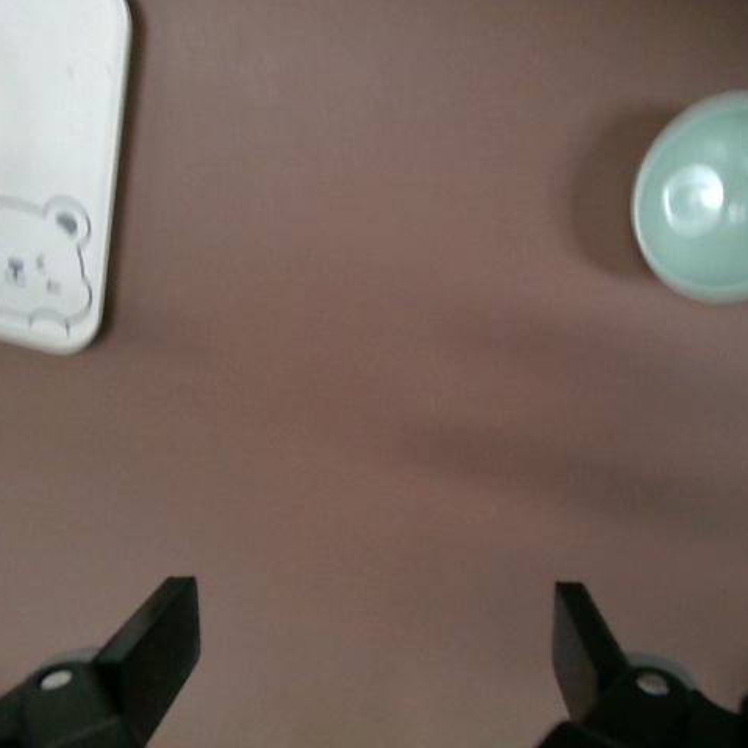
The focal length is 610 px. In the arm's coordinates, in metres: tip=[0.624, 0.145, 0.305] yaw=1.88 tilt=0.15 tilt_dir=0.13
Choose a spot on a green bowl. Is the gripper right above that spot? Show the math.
Green bowl: at (730, 192)
Spot straight below the gripper: (413, 350)
Gap right in the picture ≈ 0.218 m
Gap up in the picture ≈ 0.113 m
Picture right, in the arm's axes = (cos(yaw), sin(yaw)) = (cos(1.88), sin(1.88)) = (-0.304, 0.953)
Picture up, in the arm's axes = (-sin(yaw), cos(yaw)) = (-0.953, -0.304)
Move = gap right · picture right + gap up · picture up = 0.218 · (-0.304, 0.953) + 0.113 · (-0.953, -0.304) = (-0.174, 0.173) m
Target = tip + move = (0.624, 0.145) + (-0.174, 0.173) = (0.450, 0.318) m
Distance to move = √((-0.174)² + 0.173²) = 0.245 m
Lined up (within 0.02 m)? 0.245 ≥ 0.02, so no
